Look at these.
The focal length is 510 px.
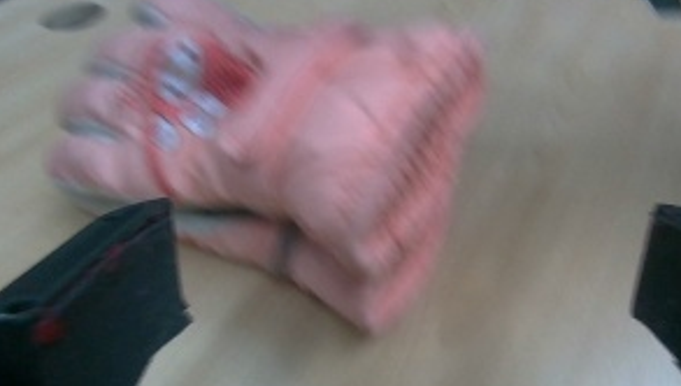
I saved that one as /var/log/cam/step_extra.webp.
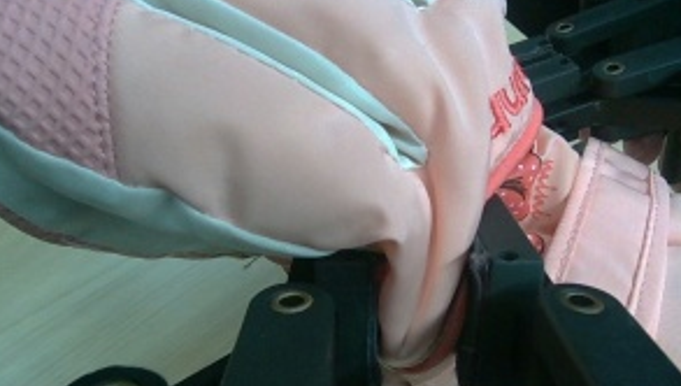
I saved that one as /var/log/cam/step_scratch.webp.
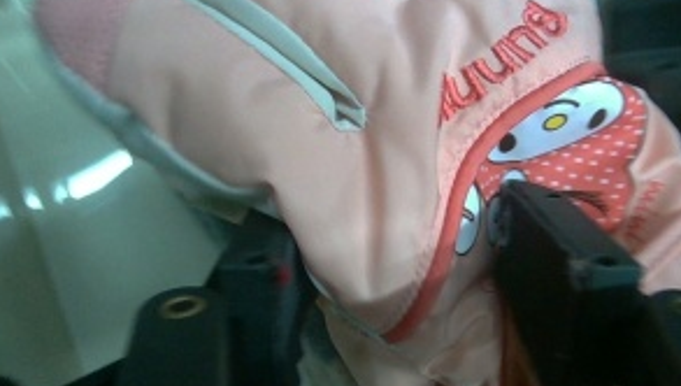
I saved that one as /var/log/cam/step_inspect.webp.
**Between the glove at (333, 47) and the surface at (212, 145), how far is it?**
roughly 3 cm

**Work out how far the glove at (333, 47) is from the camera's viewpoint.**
roughly 9 cm

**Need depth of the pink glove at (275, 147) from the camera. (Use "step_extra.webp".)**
roughly 18 cm

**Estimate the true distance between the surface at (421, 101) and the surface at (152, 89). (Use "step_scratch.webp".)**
roughly 4 cm

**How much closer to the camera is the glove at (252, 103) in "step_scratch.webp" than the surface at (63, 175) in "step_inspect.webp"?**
9 cm

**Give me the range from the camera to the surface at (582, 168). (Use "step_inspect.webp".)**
roughly 10 cm

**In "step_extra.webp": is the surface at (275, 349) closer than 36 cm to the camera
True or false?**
true

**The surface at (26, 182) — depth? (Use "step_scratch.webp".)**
roughly 7 cm

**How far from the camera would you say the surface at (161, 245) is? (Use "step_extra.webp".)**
roughly 9 cm

